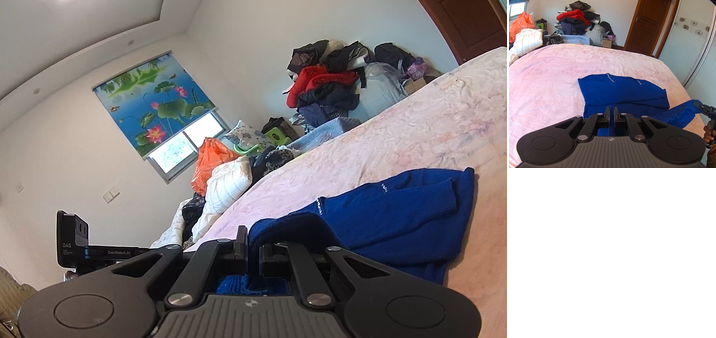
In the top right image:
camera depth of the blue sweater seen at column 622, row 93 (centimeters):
44.0
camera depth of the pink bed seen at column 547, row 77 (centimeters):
39.6
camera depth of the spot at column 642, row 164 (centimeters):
3.5
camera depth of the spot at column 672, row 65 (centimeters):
115.4
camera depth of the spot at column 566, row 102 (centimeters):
33.6
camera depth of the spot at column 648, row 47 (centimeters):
246.5
